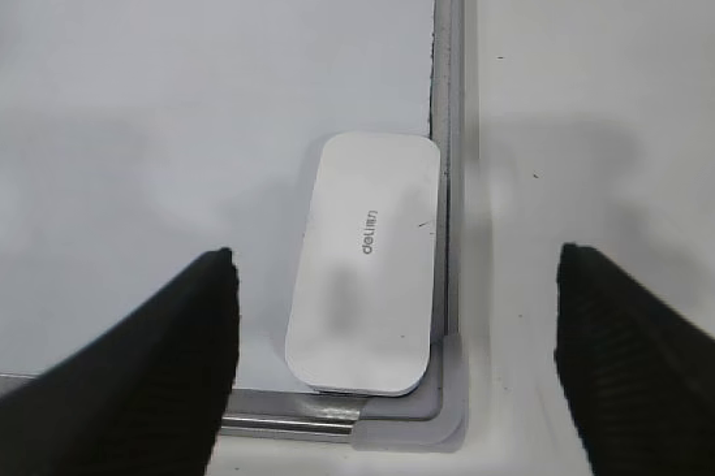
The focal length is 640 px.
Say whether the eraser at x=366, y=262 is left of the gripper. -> yes
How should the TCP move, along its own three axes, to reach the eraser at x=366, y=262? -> 11 mm to the left, 93 mm down, 147 mm forward
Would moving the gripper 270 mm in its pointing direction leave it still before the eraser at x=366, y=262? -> no
